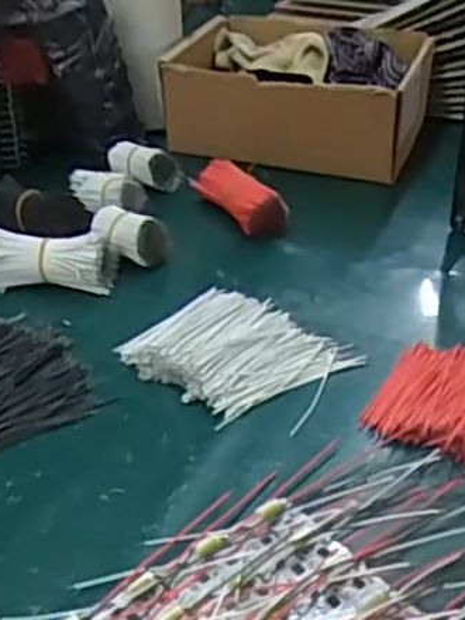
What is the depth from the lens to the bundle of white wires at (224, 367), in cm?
49.4
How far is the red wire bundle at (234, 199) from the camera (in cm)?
63.9
